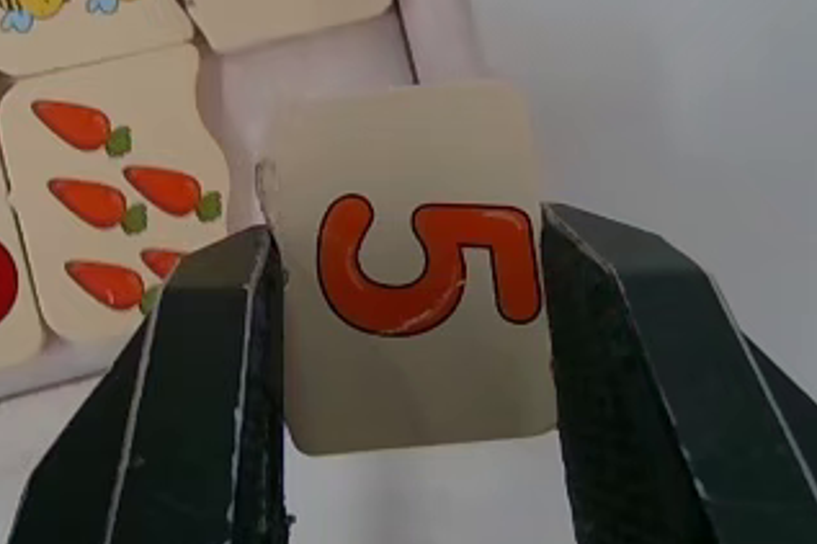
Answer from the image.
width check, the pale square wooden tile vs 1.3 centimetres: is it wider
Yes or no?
yes
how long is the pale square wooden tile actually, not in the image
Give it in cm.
3.5 centimetres
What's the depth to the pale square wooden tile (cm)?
9.5 centimetres
